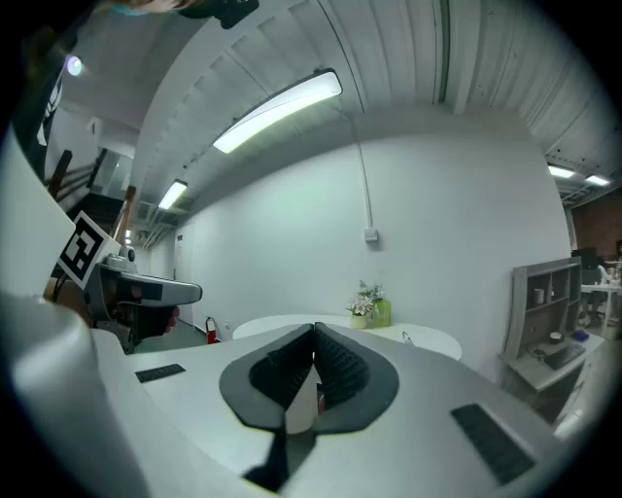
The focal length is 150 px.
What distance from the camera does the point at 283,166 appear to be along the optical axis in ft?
4.95

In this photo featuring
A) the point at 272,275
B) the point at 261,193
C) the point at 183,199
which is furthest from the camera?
the point at 183,199

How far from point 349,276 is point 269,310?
88.0cm

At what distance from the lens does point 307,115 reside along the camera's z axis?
3.966 feet

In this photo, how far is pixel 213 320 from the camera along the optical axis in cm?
175.8

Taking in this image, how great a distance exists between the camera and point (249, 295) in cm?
154.9

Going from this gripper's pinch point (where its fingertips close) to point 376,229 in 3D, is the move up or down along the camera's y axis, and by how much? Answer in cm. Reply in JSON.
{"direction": "up", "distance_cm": 22.2}

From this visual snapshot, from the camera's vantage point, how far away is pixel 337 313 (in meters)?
1.09

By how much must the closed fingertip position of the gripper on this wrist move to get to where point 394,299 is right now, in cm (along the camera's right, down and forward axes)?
(55.9, 27.2, 81.6)

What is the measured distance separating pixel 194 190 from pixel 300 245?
2.80m

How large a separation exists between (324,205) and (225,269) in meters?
1.53

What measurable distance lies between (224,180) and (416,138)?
2652 mm

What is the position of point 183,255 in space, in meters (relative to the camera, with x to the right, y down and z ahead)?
(-2.879, 0.069, 2.602)

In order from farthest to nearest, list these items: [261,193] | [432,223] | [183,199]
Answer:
[183,199] → [261,193] → [432,223]

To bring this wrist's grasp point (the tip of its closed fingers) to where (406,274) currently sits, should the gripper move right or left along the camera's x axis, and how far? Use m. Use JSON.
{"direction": "right", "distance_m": 0.637}

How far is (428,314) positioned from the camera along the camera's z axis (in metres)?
0.80

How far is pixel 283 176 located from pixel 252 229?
2.262ft

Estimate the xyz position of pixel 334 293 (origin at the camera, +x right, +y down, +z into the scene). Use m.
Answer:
(0.160, 0.321, 1.120)

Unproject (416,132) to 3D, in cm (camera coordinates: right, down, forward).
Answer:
(87.9, -102.9, 90.4)

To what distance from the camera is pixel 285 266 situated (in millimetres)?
1354

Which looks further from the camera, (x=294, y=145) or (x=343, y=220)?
(x=294, y=145)

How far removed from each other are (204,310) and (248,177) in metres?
2.23

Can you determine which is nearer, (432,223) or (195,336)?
(432,223)

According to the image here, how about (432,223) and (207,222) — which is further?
(207,222)

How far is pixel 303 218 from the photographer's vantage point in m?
1.31

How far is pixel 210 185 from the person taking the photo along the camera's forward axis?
230.7 centimetres

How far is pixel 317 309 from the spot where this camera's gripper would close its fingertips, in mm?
1147
